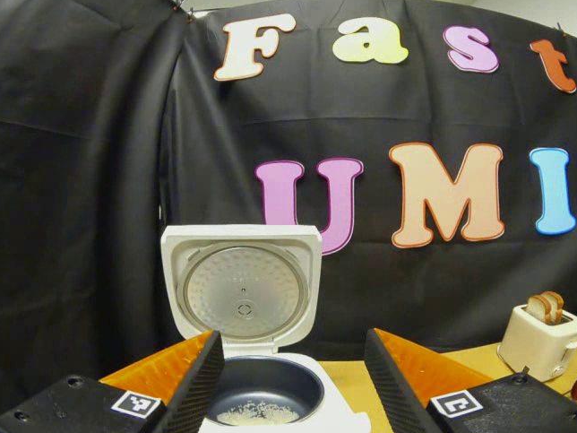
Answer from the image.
The camera depth at the surface at (x=85, y=192) is 20.8 inches.
The depth of the dark pot seen at (x=259, y=411) is 14.8 inches.
The distance from the camera to the surface at (x=73, y=260) comes out to 19.0 inches.
The surface at (x=190, y=116) sits 33.8 inches from the camera.
